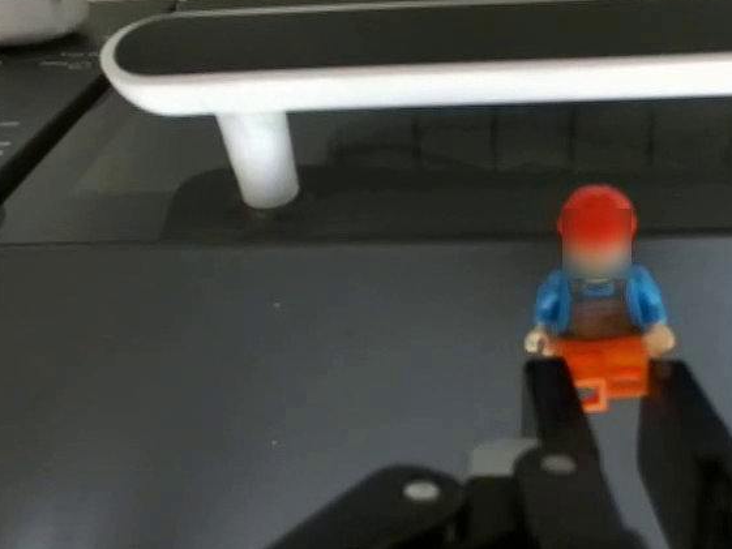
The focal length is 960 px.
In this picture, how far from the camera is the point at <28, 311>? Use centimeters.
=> The depth is 20.1 cm.
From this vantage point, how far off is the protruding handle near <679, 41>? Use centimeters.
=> Somewhere near 16.4 cm.
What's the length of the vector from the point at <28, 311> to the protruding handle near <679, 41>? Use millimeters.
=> About 137 mm, straight-line.
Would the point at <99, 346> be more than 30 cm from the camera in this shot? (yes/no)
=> No.
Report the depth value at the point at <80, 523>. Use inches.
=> Looks like 8.8 in.
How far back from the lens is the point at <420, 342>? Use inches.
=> Estimated at 7.6 in.
